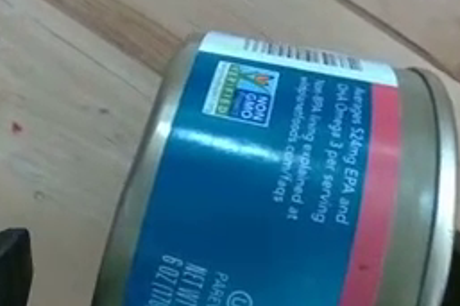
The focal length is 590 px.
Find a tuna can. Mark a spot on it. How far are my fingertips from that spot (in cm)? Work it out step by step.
Where the fingertips would meet: at (236, 259), depth: about 10.9 cm
Tuna can: at (276, 267), depth: about 7.8 cm
Ahead = object depth - fingertip depth = 7.8 - 10.9 = -3.1 cm
Right of the fingertips: about 0.2 cm
Down from the fingertips: about -0.4 cm
Distance = sqrt(ahead^2 + right^2 + down^2) = sqrt((-3.1)^2 + 0.2^2 + (-0.4)^2) = 3.1 cm
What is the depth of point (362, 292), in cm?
7.7
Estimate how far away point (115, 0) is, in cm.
15.8
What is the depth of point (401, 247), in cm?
7.8
